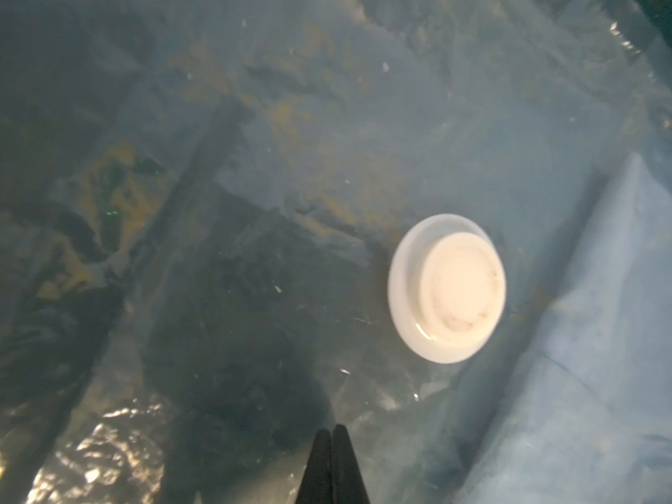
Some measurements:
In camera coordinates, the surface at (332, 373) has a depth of 98 mm.
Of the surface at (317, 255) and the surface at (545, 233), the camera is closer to the surface at (317, 255).
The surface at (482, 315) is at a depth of 108 mm.
